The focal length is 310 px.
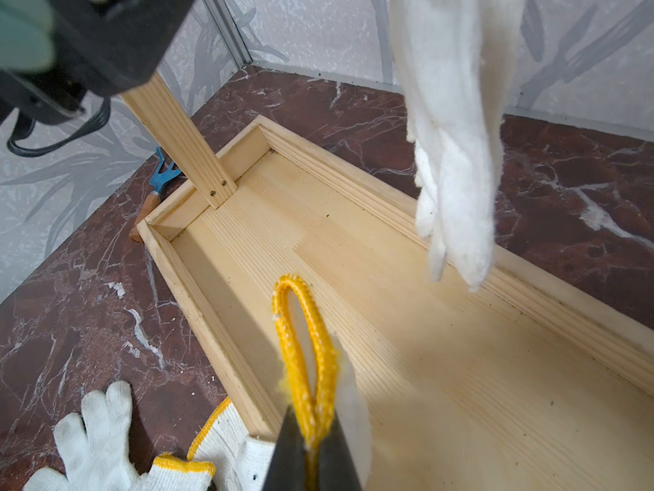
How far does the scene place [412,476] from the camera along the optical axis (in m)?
0.247

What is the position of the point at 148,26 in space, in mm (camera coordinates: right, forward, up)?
(-40, 67, 46)

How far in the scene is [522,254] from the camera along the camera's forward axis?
0.309 m

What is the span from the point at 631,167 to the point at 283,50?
57.8cm

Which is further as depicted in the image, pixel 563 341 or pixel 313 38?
pixel 313 38

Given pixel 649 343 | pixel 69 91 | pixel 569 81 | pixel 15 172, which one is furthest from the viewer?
pixel 15 172

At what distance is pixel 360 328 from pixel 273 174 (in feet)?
0.838

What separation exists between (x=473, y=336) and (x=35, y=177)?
2.389ft

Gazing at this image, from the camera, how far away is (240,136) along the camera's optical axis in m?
0.455

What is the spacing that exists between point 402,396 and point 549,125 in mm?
322

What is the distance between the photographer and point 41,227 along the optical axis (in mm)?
573

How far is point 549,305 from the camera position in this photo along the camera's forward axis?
24.4 centimetres

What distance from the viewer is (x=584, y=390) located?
244 millimetres

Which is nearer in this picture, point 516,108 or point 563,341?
point 563,341

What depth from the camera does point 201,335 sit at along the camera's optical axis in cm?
30.6

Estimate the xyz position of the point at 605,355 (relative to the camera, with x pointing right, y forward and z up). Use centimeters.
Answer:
(19.5, 23.7, -7.2)

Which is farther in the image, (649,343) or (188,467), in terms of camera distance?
(188,467)

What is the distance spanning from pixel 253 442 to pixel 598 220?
1.155ft

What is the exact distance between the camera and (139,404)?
13.69 inches

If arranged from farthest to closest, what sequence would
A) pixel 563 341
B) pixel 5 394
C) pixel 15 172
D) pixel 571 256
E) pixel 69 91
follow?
pixel 15 172
pixel 5 394
pixel 571 256
pixel 563 341
pixel 69 91

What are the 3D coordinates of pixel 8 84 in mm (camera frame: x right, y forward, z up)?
(-78, 71, 37)

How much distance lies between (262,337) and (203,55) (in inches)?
24.24

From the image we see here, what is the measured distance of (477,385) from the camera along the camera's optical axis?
26.3 cm
